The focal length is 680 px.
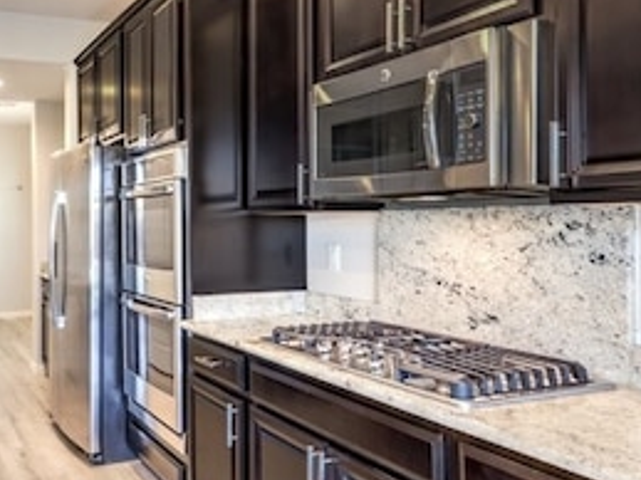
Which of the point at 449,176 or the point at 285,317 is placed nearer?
the point at 449,176

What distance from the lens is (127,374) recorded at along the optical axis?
3.51 m

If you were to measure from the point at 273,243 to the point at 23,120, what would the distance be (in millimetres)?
6569

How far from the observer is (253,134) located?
9.61 ft

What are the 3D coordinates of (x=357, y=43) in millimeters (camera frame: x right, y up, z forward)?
(100, 654, 2336)

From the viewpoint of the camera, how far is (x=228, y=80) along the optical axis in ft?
9.77

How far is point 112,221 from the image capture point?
3.54 metres

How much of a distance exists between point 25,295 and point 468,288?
24.8 feet

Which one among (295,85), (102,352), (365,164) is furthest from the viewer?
(102,352)

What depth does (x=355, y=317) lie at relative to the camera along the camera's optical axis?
296 cm

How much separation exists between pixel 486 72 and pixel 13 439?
3412 millimetres

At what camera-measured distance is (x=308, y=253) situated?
326cm

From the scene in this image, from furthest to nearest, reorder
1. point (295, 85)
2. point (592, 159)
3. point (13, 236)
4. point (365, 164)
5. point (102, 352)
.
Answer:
point (13, 236) → point (102, 352) → point (295, 85) → point (365, 164) → point (592, 159)

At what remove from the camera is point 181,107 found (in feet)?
9.55

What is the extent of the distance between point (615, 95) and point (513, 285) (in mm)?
798

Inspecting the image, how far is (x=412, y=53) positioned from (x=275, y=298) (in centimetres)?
141

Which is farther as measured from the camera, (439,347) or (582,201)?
(439,347)

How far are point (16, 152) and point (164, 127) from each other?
643 cm

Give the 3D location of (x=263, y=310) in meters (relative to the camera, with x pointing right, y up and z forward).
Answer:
(-0.28, -0.32, 3.13)

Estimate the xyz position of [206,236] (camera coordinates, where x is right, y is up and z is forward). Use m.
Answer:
(-0.51, 0.02, 2.93)

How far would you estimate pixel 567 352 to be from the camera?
217 cm

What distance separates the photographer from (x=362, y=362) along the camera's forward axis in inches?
80.8

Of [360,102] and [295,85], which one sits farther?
[295,85]
